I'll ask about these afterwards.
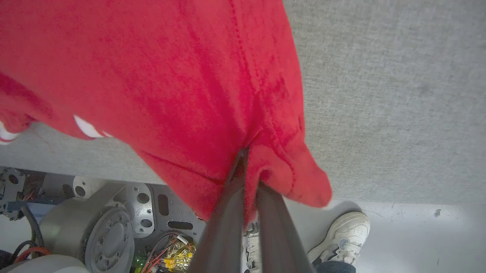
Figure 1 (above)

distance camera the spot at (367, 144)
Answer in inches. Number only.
5.1
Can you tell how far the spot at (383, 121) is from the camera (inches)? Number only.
4.8
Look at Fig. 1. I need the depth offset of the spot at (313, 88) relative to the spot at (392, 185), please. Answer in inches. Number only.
-1.3
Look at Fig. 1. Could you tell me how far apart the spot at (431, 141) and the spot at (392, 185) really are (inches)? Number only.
1.7
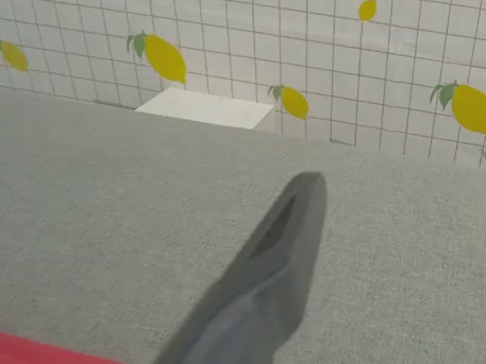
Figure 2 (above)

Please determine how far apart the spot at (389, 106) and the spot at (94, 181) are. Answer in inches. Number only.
25.2
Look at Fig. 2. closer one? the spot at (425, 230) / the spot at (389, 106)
spot at (425, 230)
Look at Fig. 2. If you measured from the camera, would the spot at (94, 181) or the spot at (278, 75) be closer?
spot at (94, 181)
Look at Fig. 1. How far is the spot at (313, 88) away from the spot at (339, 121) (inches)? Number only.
1.1
